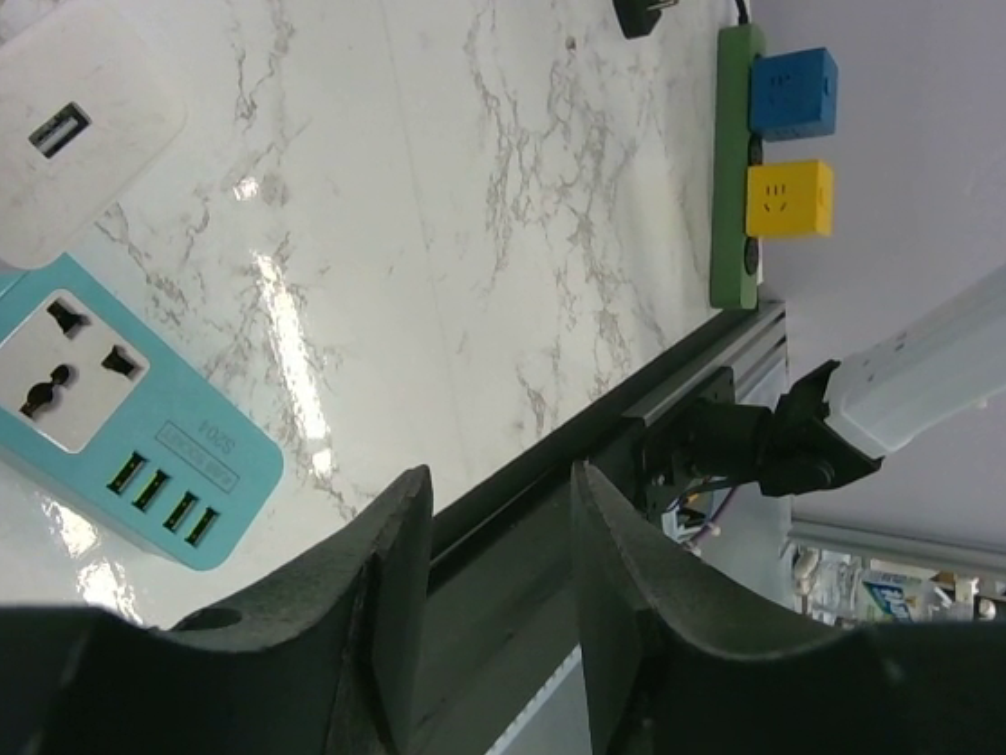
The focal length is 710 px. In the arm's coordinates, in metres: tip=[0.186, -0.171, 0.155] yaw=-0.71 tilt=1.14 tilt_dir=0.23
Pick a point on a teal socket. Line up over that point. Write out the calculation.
Teal socket: at (87, 409)
Spot straight below the gripper: (198, 433)
Offset right in the image ≈ -0.033 m
Offset up in the image ≈ 0.010 m
Image right, in the arm's axes = (cos(yaw), sin(yaw)) = (cos(-0.71), sin(-0.71)) = (0.758, -0.652)
Image up, in the arm's axes = (-sin(yaw), cos(yaw)) = (0.652, 0.758)
Move = offset right × image right + offset up × image up = -0.033 × (0.758, -0.652) + 0.010 × (0.652, 0.758) = (-0.018, 0.029) m
Goal = tip + move = (0.186, -0.171) + (-0.018, 0.029) = (0.168, -0.142) m
Distance to move = √((-0.018)² + 0.029²) = 0.034 m
Lined up before moving (within 0.02 m)? 0.034 ≥ 0.02, so no
